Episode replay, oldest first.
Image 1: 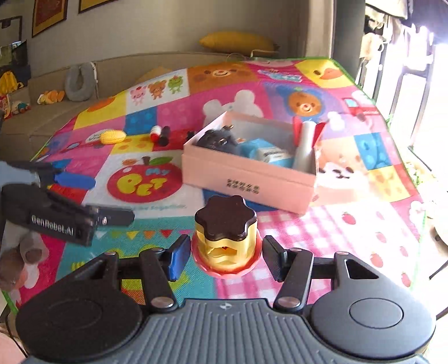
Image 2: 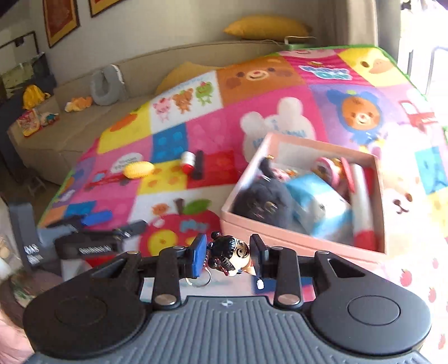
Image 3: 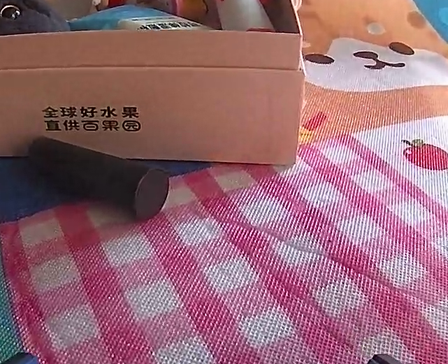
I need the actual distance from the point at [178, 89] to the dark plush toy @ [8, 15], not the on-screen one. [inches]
3.8 inches

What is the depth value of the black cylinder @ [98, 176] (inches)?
8.7 inches

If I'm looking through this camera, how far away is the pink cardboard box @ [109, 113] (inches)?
9.6 inches

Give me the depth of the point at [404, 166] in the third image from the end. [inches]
16.6 inches

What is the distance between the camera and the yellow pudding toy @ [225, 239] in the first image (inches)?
4.1 inches

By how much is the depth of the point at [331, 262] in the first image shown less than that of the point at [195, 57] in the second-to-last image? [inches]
34.7 inches

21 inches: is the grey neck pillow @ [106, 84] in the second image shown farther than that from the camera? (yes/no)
yes

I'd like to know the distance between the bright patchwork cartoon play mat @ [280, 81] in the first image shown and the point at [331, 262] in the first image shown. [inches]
22.2 inches

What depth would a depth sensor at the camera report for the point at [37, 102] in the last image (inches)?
9.5 inches

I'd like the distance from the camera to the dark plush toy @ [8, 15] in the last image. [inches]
9.3 inches

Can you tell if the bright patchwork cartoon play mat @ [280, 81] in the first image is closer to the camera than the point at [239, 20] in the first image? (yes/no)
yes

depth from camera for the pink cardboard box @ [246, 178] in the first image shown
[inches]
11.8 inches

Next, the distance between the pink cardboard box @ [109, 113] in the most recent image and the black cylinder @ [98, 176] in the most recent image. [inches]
1.5 inches

